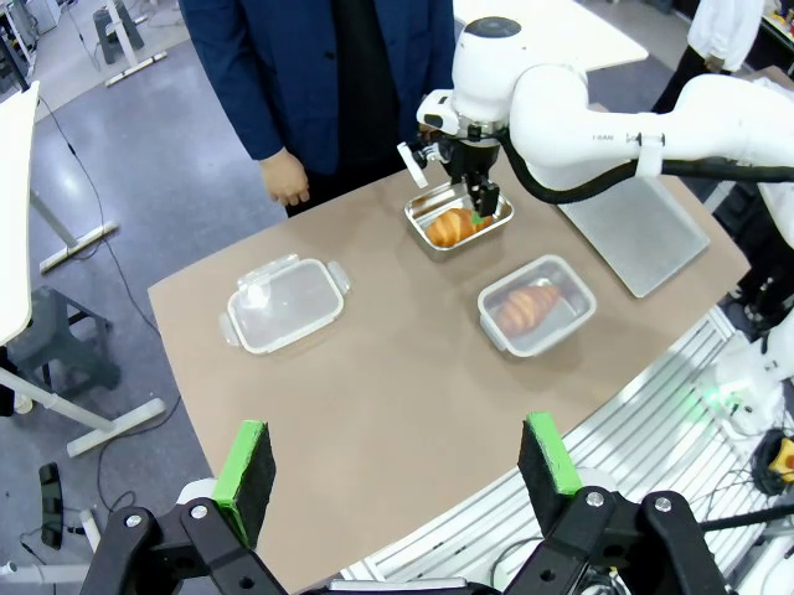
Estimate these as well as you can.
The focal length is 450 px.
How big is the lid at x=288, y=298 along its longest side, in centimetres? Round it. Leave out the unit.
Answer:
23
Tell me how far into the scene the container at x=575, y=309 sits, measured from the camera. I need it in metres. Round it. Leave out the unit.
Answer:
0.75
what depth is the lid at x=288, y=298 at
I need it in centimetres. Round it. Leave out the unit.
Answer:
76
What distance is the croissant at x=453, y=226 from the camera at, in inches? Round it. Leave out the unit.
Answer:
31
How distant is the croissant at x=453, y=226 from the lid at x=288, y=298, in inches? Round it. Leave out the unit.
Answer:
13
